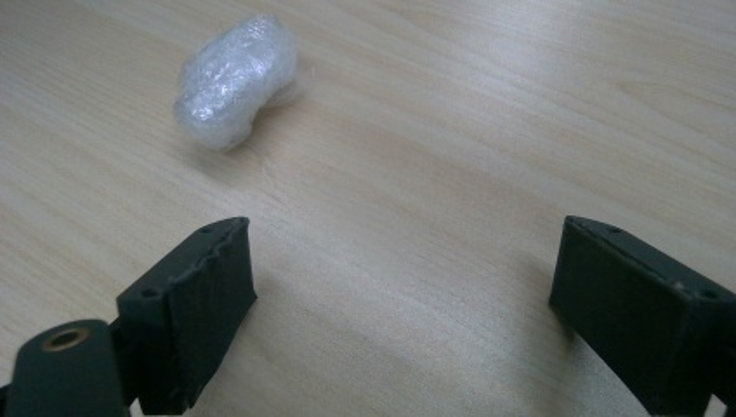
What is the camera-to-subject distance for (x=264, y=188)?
0.405ft

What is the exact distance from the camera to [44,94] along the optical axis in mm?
143

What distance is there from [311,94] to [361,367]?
9.7 cm

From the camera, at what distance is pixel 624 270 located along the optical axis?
6.8cm

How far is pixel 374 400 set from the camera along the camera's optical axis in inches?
3.72

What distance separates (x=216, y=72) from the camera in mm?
116

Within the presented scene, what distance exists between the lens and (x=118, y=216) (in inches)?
4.68

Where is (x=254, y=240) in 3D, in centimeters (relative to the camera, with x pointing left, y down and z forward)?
(3.4, 1.0, 11.5)

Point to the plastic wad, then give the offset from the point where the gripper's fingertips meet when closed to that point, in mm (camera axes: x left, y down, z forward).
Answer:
(235, 79), offset (49, -46, 3)

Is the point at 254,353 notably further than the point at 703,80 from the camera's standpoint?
No

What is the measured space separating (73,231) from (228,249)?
7.5cm

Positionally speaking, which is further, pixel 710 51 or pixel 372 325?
pixel 710 51

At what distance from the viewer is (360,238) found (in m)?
0.115

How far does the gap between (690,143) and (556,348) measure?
94 millimetres

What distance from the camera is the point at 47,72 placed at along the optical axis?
0.487ft

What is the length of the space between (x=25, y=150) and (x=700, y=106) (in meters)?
0.245

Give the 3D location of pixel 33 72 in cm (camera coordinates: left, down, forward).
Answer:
(13.2, -5.4, 14.8)

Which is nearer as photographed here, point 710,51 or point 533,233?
point 533,233
